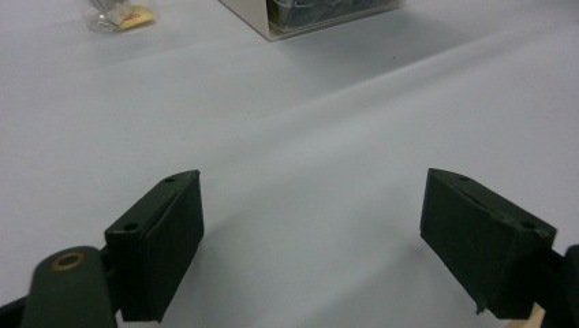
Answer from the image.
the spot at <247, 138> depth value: 0.140 metres
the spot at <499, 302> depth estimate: 0.065 metres
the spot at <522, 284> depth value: 0.063 metres
